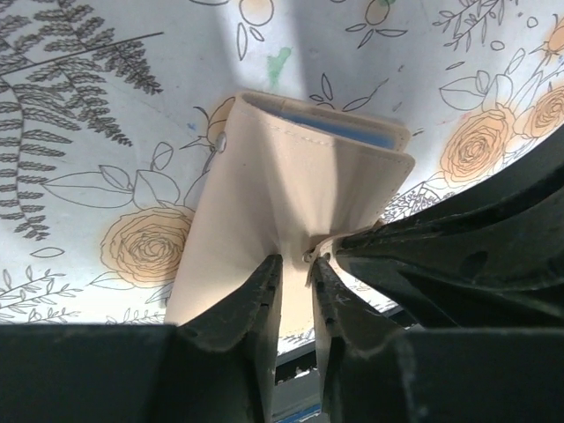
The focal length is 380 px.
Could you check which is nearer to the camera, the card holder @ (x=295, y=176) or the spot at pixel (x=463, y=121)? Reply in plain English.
The closer one is the card holder @ (x=295, y=176).
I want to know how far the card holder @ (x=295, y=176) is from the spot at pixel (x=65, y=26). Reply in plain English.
Roughly 73 millimeters in a straight line.
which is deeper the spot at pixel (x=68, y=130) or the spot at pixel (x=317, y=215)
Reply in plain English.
The spot at pixel (x=317, y=215).
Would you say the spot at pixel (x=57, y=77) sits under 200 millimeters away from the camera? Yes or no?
yes
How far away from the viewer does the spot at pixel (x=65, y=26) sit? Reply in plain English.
Roughly 95 millimeters from the viewpoint.
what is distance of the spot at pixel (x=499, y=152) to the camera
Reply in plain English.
Estimated at 180 millimeters.
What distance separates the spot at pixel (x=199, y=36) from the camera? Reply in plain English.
Maybe 106 millimeters.
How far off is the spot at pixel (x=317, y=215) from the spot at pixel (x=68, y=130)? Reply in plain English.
Around 83 millimeters, point to point.
